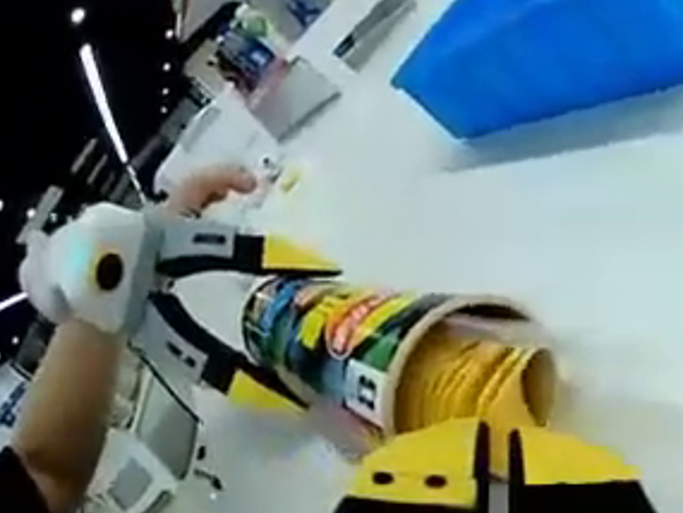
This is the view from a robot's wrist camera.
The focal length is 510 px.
### Please compute the straight-line distance between the surface at 243,51 and the surface at 430,272. Measure in cm.
approx 127.8 centimeters

### Which is farther out, the surface at 427,85 or the surface at 298,61?
The surface at 298,61 is farther.

### Depth of the surface at 336,180 from the viewer? Measure in cm.
64.1 centimeters or so.

### How far from the camera would you say the surface at 430,272 is? Measure in cm.
Depth: 29.9 centimeters.

### In terms of depth, which comes first from the camera: the surface at 367,101 or the surface at 243,51?
The surface at 367,101, by the look of it.

### How far are the surface at 298,61 and the surface at 427,85 from each other? Measure in cm.
Estimated: 88.0 centimeters.

